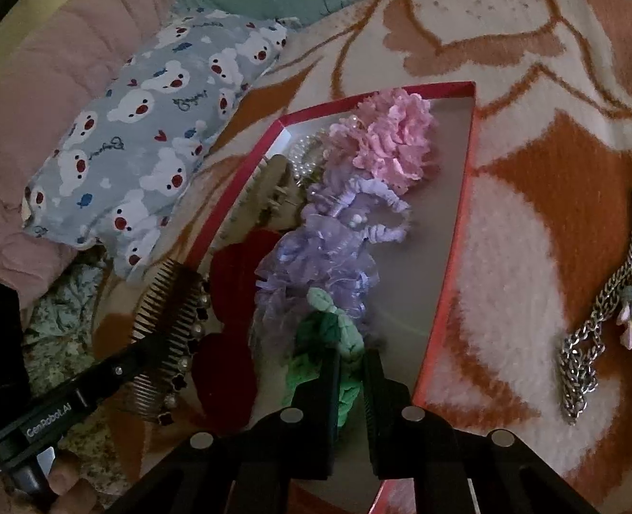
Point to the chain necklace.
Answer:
(600, 307)

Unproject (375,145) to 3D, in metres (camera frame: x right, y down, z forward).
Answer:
(0.036, -0.071, 0.175)

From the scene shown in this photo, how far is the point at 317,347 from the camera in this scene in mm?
122

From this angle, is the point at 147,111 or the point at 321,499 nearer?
the point at 321,499

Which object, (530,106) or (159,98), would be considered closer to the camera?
(530,106)

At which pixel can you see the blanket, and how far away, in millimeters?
(509, 250), 135 millimeters

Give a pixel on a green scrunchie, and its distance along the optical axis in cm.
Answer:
(328, 331), 12.2 cm

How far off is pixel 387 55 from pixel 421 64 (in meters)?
0.058

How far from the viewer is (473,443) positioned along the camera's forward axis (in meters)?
0.061

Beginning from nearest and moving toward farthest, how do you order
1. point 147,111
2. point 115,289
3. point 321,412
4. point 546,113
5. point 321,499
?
point 321,412 < point 321,499 < point 546,113 < point 147,111 < point 115,289

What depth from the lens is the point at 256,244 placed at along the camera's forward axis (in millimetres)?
185

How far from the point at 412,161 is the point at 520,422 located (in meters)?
0.154

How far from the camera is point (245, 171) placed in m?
0.285

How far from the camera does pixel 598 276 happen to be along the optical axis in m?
0.103

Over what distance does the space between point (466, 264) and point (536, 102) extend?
6.60 inches

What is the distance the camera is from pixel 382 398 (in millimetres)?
84

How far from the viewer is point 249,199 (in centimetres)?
23.4

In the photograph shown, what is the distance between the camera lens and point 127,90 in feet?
1.106

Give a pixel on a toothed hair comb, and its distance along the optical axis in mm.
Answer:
(169,336), 179 mm

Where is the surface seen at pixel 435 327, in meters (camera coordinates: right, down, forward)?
(0.047, 0.027, 0.108)

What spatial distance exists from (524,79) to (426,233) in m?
0.196
